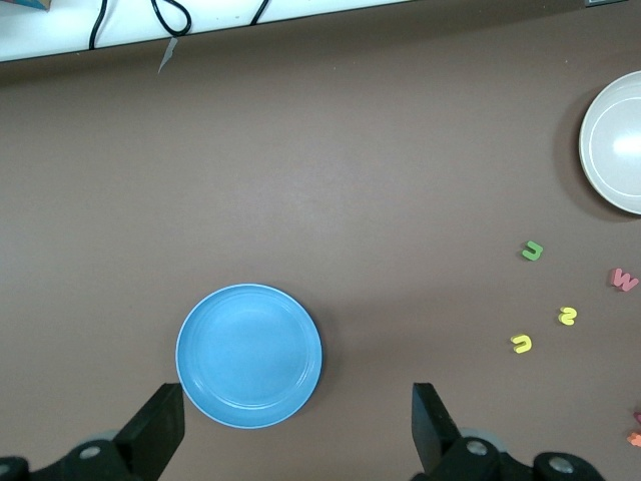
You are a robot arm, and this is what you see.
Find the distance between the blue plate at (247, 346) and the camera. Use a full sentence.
The blue plate appears at a camera distance of 0.542 m.
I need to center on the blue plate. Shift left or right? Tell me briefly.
The blue plate is positioned to the gripper's left.
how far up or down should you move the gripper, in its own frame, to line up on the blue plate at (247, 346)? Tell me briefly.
Shift 0.112 m down.
